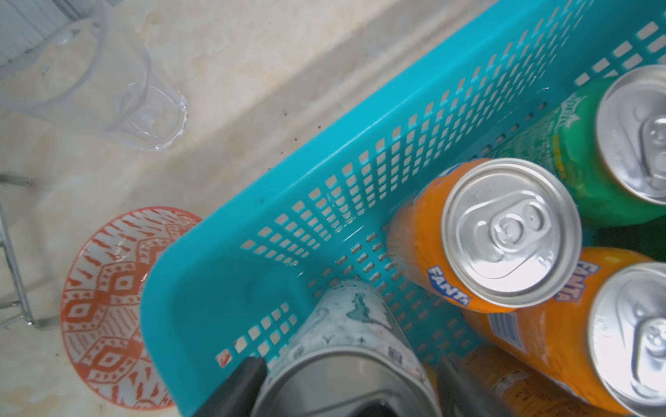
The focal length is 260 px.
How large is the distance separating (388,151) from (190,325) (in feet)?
0.413

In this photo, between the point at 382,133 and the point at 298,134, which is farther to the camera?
the point at 298,134

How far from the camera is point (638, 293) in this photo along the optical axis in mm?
88

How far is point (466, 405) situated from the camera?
68 mm

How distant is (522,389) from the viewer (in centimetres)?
14.0

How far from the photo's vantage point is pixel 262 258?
0.154 meters

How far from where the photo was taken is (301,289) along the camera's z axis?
206 millimetres

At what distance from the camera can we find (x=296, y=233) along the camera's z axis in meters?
0.153

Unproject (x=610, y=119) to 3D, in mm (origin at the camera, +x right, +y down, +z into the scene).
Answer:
(107, -32, 96)

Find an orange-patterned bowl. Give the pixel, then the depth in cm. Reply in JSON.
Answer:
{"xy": [101, 304], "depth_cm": 18.2}

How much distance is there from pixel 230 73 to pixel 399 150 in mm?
172

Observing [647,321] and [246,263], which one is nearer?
[647,321]

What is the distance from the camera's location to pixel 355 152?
124mm

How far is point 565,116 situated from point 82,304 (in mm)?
292

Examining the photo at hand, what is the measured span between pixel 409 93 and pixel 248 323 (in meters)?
0.143

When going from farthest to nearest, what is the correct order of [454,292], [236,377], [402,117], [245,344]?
[245,344], [402,117], [454,292], [236,377]

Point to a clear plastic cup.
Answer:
(84, 72)

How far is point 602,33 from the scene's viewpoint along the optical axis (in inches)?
6.51

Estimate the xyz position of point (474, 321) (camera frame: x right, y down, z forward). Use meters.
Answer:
(0.099, 0.073, 0.174)
